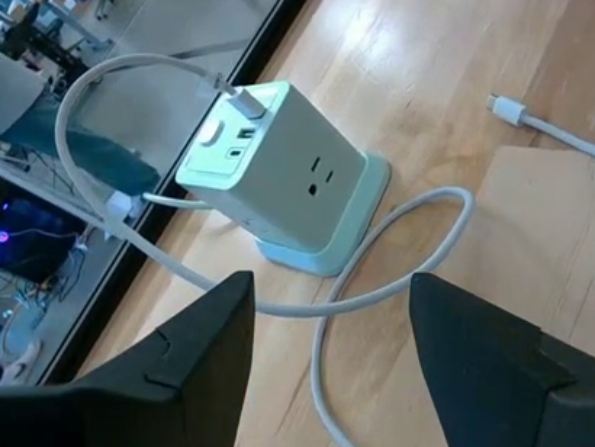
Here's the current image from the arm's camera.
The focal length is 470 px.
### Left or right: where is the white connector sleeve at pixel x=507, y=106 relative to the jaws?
right

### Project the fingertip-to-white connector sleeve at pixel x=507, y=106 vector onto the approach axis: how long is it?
~14.5 cm

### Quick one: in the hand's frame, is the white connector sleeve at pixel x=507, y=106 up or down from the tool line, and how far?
up: 2.3 cm

